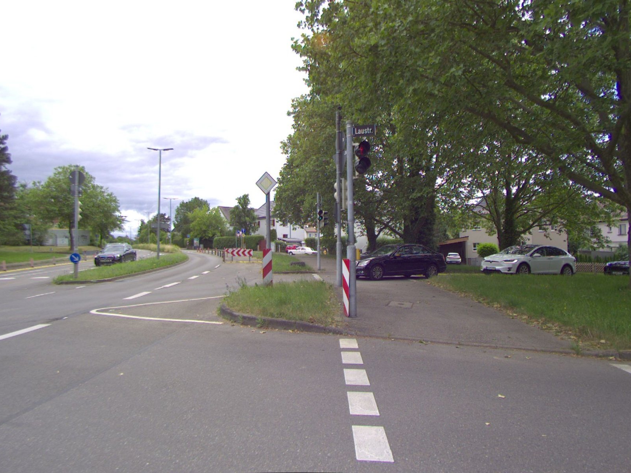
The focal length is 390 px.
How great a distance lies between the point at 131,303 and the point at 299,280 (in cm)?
423

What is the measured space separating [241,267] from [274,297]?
14.2 metres

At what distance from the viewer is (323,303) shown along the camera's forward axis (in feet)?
23.5

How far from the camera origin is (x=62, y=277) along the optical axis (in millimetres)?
14988

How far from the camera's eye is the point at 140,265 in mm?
21032

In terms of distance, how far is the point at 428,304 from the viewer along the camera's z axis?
814cm

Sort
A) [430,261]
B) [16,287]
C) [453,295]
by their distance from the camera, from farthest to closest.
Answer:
1. [430,261]
2. [16,287]
3. [453,295]

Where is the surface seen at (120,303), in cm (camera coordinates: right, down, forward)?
(-468, 155, 912)

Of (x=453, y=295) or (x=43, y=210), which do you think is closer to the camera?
(x=453, y=295)

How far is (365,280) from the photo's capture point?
12.7m

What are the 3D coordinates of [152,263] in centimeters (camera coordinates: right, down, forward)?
(-991, 158, 2315)

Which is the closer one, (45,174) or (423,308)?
(423,308)

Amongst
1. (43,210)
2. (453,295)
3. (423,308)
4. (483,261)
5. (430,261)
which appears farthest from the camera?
(43,210)

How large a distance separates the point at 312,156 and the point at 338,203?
13289 mm

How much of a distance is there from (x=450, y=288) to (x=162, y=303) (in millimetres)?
7469

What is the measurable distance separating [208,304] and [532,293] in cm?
727

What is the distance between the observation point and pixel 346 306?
6.99 m

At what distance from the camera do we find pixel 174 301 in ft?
30.0

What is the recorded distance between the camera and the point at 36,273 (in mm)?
18786

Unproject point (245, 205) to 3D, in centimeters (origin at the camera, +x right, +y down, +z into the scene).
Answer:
(-1342, -567, 7355)

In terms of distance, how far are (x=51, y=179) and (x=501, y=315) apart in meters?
68.4

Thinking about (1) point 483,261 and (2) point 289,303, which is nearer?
(2) point 289,303

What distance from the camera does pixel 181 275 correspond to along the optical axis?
16.4m
